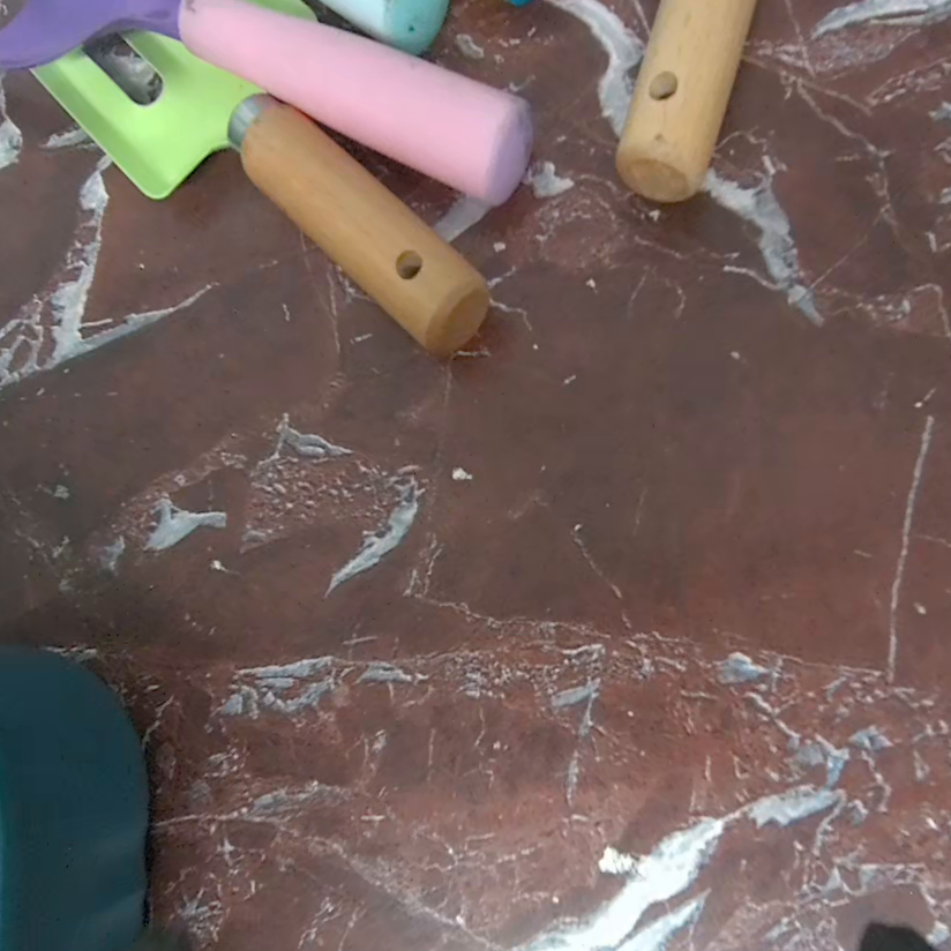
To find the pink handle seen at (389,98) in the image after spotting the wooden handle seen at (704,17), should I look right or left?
left
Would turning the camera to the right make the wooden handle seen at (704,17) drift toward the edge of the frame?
no
